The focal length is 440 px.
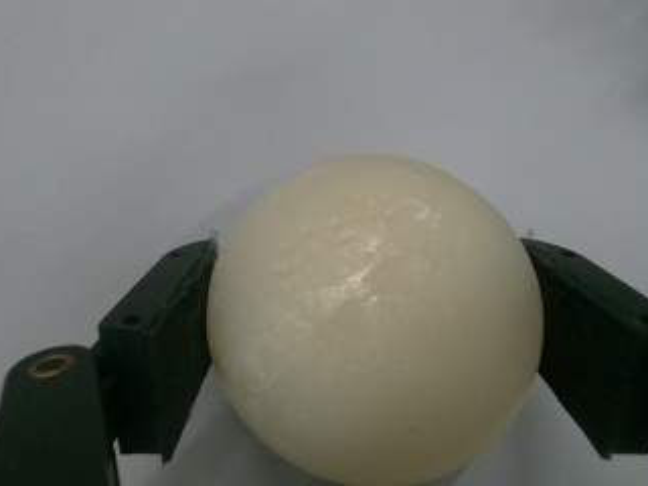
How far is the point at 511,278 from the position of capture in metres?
0.077

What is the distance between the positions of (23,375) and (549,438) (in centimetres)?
11.0

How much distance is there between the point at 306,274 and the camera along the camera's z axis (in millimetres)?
74

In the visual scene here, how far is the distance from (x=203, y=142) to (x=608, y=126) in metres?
0.130

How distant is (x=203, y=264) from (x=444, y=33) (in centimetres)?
12.6

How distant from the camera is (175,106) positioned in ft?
0.469

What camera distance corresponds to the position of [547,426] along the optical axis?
0.348 ft

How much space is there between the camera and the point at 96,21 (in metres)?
0.158

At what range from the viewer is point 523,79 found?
0.149 meters

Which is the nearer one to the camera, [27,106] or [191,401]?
[191,401]

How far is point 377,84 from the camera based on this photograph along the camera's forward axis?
14.8 centimetres

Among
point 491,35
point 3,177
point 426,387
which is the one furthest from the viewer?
point 491,35

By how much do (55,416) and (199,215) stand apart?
0.079 meters

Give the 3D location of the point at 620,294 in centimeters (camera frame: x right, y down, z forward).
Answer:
(5.0, 0.9, 7.4)

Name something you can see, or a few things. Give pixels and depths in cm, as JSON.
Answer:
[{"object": "cream ball", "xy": [373, 316], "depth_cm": 7.0}]

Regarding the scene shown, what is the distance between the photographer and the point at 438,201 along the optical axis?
7.9cm

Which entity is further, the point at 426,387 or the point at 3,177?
the point at 3,177

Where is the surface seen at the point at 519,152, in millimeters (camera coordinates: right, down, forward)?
(61, -28, 137)
